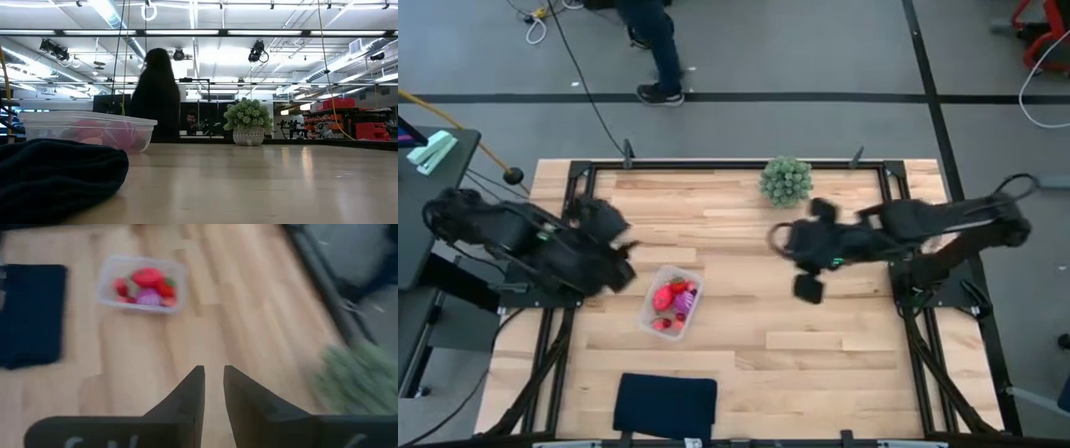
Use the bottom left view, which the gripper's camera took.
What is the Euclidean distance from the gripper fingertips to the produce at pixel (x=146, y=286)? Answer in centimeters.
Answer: 36 centimetres
